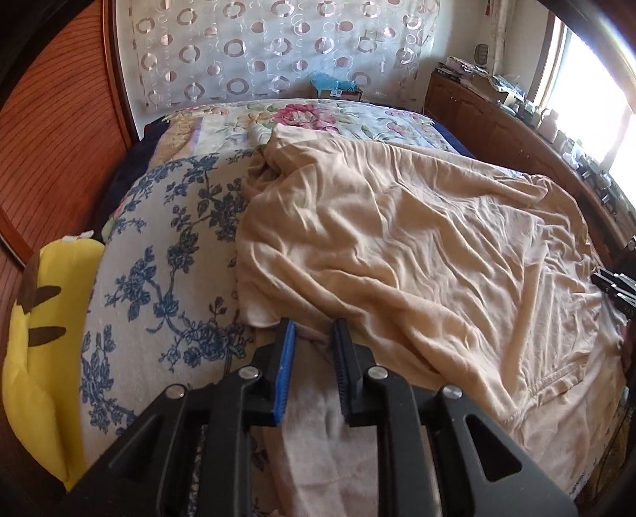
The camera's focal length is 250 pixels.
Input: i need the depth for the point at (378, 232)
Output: Its depth is about 16cm.
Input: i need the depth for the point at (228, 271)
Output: Its depth is about 15cm.
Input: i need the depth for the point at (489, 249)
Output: Its depth is about 17cm.
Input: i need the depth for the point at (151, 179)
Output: Its depth is about 19cm.
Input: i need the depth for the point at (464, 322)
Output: Its depth is about 12cm.
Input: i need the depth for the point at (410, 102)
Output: Its depth is about 165cm.
